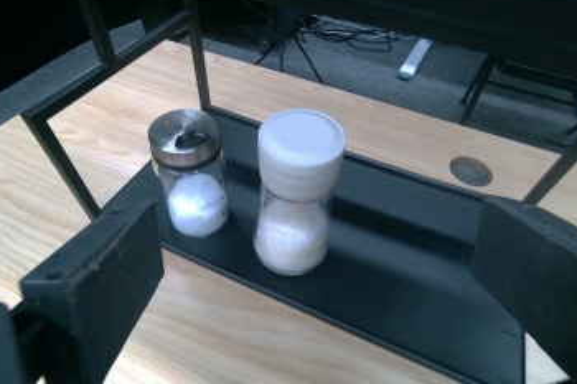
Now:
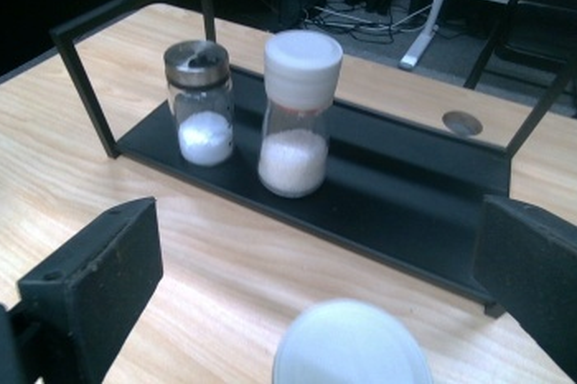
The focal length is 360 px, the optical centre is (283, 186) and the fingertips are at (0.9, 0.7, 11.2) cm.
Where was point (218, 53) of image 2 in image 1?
[208, 126]
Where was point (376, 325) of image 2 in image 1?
out of view
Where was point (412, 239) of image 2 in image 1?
[424, 324]
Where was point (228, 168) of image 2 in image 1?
[223, 238]
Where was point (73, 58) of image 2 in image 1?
[47, 137]
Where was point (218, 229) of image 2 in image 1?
[212, 313]
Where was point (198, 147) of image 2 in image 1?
[190, 220]
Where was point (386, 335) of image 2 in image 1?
out of view
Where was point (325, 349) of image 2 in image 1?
out of view
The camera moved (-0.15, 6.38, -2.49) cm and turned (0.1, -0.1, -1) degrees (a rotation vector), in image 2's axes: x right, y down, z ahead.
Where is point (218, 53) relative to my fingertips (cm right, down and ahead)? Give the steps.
Same point in image 1: (208, 126)
Lens distortion: small
Without the rotation = (208, 126) rotated by (-0.1, 0.1, 1) degrees = (210, 125)
Disparity in y = 125 - 53 = 72 px
Pixels from centre = 125 - 186 = -61 px
Depth = (focal length * move down - pixels from centre * move ahead) / disparity = (360 * 6.38 - (-61) * (-2.49)) / 72 = (2296.8 - 151.89) / 72 = 2144.91 / 72 = 29.8 cm
Right of the camera = (x - centre x) * depth / focal length = (218 - 283) * 29.8 / 360 = -5.4 cm
Down from the camera = (y - centre y) * depth / focal length = (53 - 186) * 29.8 / 360 = -11.0 cm
From the fingertips = (right, down, depth) - fingertips = (-5.4, -11.0, 29.8) - (0.9, 0.7, 11.2) = (-6.3, -11.7, 18.6) cm
If I closed now, would that point be between the fingertips? no
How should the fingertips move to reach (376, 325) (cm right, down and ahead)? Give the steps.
Same point in image 1: out of view, so can't triangulate
Estimated depth ~ 12.7 cm
Right of the camera = (x - centre x) * depth / focal length = (376 - 283) * 12.7 / 360 = 3.3 cm
Down from the camera = (y - centre y) * depth / focal length = (325 - 186) * 12.7 / 360 = 4.9 cm
From the fingertips = (right, down, depth) - fingertips = (3.3, 4.9, 12.7) - (0.9, 0.7, 11.2) = (2.4, 4.2, 1.5) cm
If I closed now, would that point be between the fingertips? no
